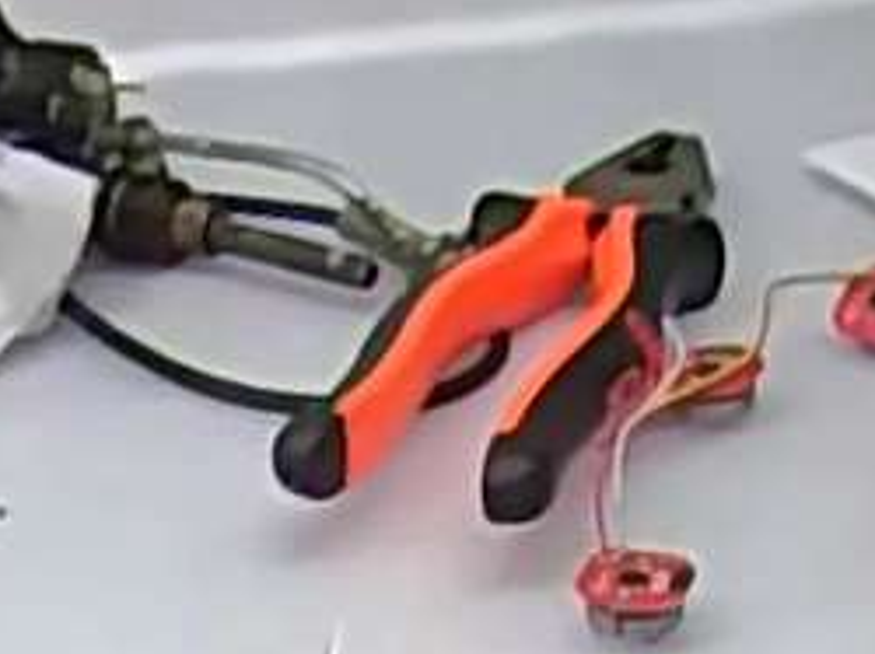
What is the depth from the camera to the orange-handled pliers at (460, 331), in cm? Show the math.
Edges: (652, 133), (340, 495)
Real span parallel to the image plane ≈ 9.7 cm
Apparent span = √((652 - 340)² + (495 - 133)²) = 478 px
Focal length ≈ 2340 px
Depth = focal length × real span / apparent span = 2340 × 9.7 / 478 = 47.5 cm
